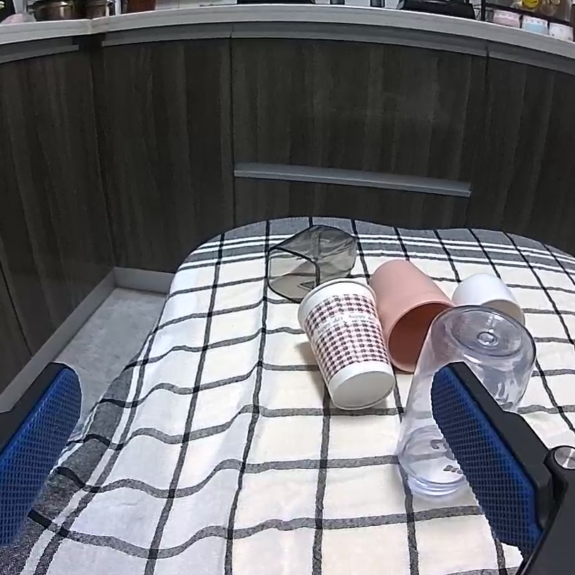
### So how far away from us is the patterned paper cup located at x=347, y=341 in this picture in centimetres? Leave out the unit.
32.6

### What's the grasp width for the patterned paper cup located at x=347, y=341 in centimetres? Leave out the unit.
5.8

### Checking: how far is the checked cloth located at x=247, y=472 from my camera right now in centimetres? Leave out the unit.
27.5

